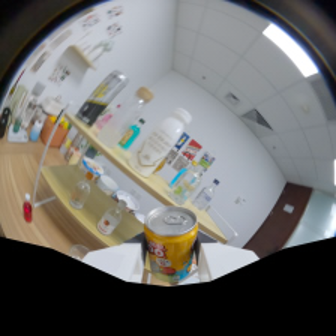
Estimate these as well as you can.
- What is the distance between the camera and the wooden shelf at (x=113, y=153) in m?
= 0.23
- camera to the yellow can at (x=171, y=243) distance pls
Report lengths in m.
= 0.09
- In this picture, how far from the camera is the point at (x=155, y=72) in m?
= 1.67
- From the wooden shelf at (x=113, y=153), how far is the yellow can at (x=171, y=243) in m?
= 0.20
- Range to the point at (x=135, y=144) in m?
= 2.03
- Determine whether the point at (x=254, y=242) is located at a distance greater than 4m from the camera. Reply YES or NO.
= NO
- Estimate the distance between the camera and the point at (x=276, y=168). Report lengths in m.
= 2.12
